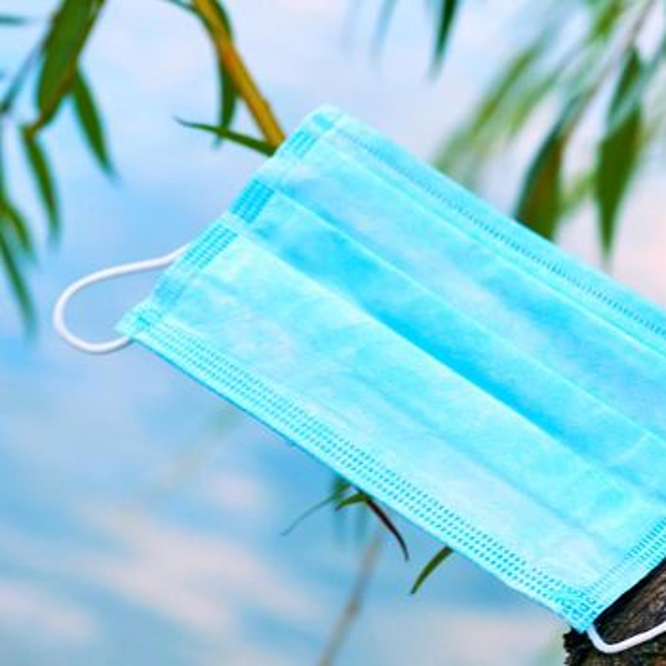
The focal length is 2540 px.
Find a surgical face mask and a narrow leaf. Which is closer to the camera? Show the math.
Surgical face mask: at (461, 366), depth ≈ 68.6 cm
Narrow leaf: at (545, 185), depth ≈ 104.9 cm
Comparison: 68.6 < 104.9
Answer: surgical face mask
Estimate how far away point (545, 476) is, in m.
0.676
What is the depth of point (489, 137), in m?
1.301
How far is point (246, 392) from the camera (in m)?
0.669
